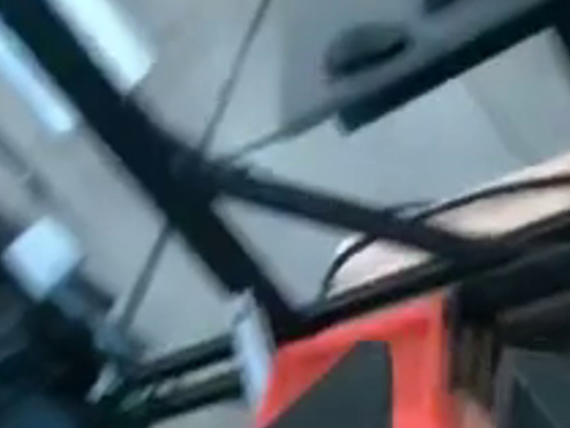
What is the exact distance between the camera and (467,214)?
82.0 centimetres

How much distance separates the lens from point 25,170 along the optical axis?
424.1 cm

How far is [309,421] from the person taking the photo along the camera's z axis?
0.079 m

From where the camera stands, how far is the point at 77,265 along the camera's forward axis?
147.1 centimetres

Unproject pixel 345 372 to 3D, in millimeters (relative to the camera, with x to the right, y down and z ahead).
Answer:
(7, 17, 94)

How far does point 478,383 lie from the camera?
61.7 cm

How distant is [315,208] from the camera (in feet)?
2.235

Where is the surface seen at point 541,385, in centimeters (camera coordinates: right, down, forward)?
(2.6, 1.7, 8.7)

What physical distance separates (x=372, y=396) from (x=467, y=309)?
1.971 feet

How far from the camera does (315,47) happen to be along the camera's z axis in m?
1.135

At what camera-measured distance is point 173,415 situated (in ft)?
2.817

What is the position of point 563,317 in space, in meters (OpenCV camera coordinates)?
(0.205, 0.076, 0.634)

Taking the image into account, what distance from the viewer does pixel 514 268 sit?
659 millimetres
